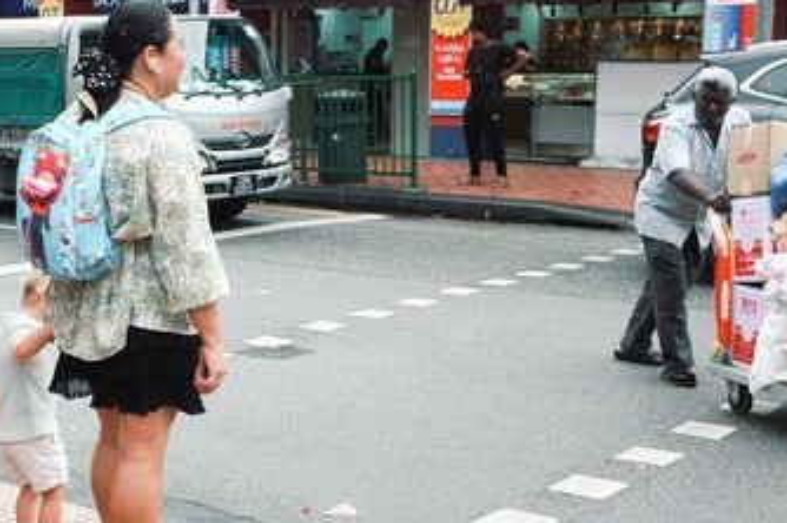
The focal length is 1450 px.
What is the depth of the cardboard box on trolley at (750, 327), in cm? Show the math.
Edge pixels: (750, 285), (749, 365)
Real span ~ 37.2 cm
Apparent span = sqrt((750 - 749)**2 + (365 - 285)**2) = 80 px
Depth = focal length * real span / apparent span = 1450 * 37.2 / 80 = 674.3 cm
